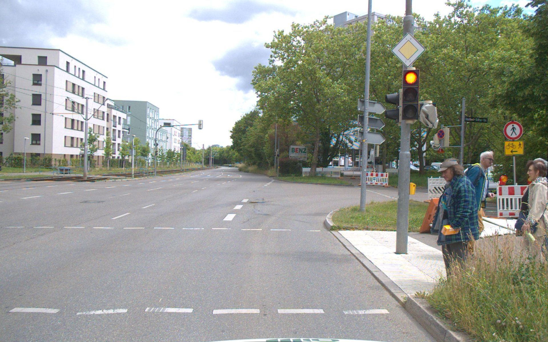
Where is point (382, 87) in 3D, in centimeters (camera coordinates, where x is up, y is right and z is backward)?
(802, 1074, -4779)

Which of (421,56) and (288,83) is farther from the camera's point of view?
(288,83)

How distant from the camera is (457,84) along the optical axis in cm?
3859

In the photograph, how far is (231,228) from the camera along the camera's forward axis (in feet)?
36.2

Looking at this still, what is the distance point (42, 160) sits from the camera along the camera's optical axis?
65345mm

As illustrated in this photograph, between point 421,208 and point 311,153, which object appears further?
point 311,153

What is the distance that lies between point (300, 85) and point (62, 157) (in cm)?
4471

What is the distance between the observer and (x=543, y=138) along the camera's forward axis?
20.0m

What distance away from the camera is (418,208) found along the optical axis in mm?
15804

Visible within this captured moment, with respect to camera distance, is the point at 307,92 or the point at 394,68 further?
the point at 307,92

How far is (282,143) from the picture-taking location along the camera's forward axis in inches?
2381

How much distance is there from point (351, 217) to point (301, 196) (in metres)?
10.1

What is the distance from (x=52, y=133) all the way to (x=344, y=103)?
1889 inches

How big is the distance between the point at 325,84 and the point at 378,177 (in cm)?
964

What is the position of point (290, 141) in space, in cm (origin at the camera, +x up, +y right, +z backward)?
(325, 159, -5920)

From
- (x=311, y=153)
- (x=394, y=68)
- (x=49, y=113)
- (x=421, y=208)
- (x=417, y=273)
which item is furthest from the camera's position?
(x=49, y=113)

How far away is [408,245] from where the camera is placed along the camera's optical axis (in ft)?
29.1

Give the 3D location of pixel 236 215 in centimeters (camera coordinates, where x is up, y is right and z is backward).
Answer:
(-135, -125, -1379)

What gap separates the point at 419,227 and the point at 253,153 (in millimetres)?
64388

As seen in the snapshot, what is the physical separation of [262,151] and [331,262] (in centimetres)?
5846

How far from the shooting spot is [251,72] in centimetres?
4394

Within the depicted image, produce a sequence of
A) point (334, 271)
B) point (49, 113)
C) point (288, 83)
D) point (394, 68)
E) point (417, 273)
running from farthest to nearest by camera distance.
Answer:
point (49, 113) > point (288, 83) > point (394, 68) > point (334, 271) > point (417, 273)

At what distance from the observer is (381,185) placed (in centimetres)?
3760
